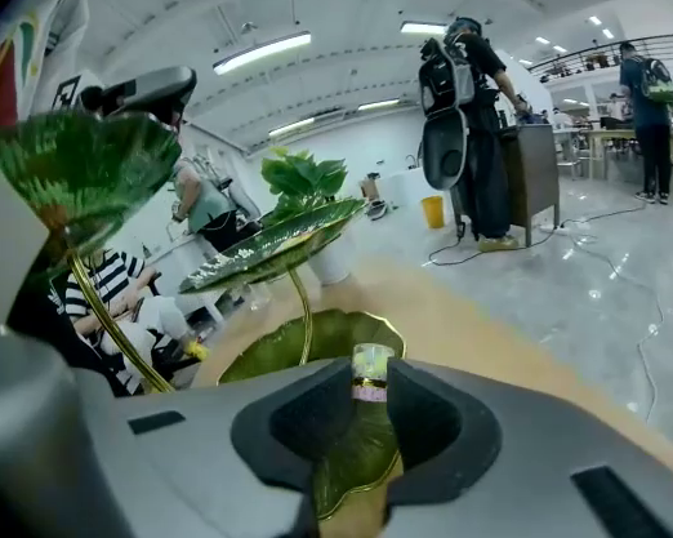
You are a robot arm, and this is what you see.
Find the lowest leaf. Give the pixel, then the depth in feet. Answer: [282, 345], 0.9 feet
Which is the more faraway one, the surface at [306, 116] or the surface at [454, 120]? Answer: the surface at [306, 116]
